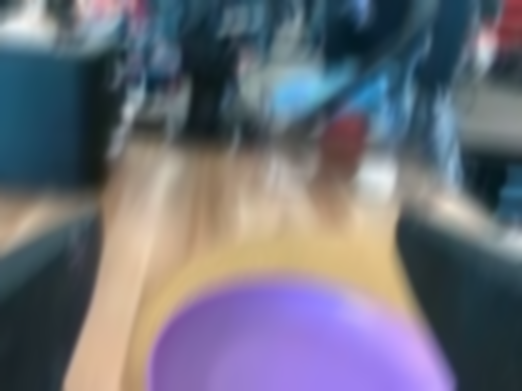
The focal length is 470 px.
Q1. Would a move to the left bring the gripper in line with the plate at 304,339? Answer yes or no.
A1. no

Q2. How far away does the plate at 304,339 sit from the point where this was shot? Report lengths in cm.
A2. 34.3 cm

